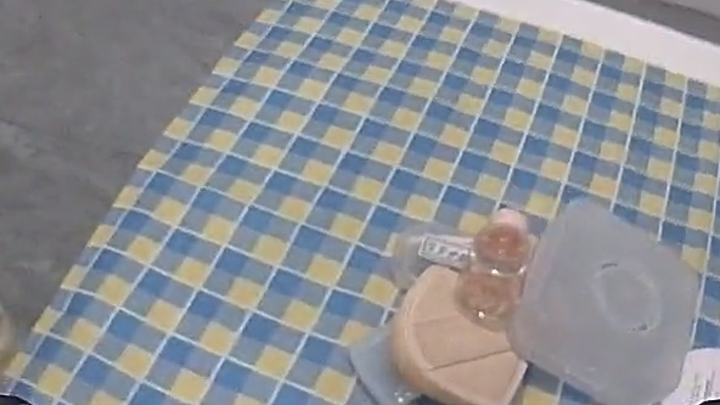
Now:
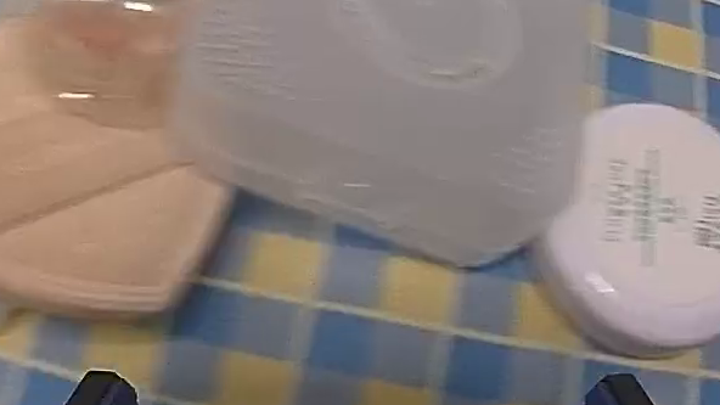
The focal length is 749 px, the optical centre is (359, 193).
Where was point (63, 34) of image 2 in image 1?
[474, 285]
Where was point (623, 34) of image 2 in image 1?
[709, 310]
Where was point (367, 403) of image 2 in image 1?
out of view
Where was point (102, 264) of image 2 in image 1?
[482, 388]
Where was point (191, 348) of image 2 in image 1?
out of view
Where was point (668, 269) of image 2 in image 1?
out of view
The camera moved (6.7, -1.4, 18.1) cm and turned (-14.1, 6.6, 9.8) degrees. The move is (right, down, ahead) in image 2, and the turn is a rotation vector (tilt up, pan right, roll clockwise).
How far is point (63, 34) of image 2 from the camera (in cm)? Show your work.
Match in image 1: (474, 285)
Lens distortion: too large to triangulate
Depth by eye ≈ 13.9 cm
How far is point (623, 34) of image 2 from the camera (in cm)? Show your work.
Match in image 1: (709, 310)
Lens distortion: too large to triangulate
Depth by eye ≈ 18.9 cm
